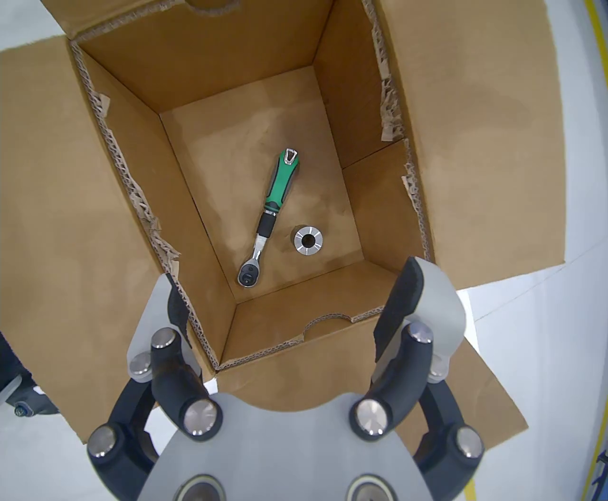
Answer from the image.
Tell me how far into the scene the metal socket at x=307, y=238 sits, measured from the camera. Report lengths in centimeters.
Approximately 31.3 centimeters.
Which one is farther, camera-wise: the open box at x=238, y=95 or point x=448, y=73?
The open box at x=238, y=95.
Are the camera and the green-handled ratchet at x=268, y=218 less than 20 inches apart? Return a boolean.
True
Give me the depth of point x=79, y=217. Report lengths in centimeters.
Approximately 16.2 centimeters.
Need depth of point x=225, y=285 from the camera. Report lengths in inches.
Approximately 13.1 inches.
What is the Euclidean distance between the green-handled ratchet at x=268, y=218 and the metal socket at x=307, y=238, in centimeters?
Approximately 6.1 centimeters.
